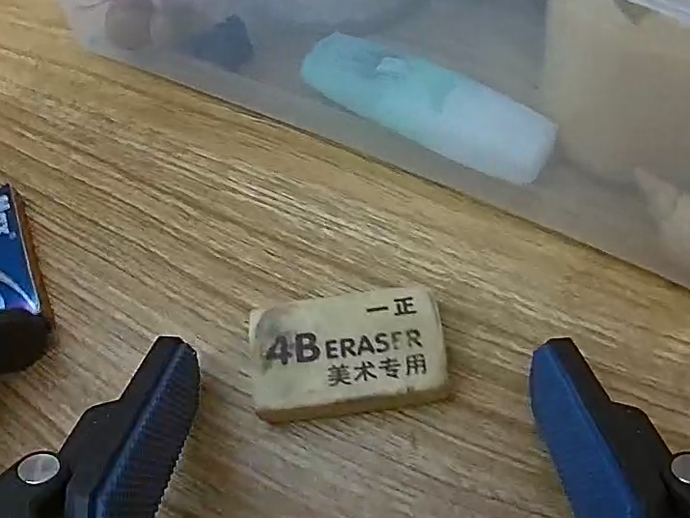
longest extent of the tan eraser (millimeters) ... 38
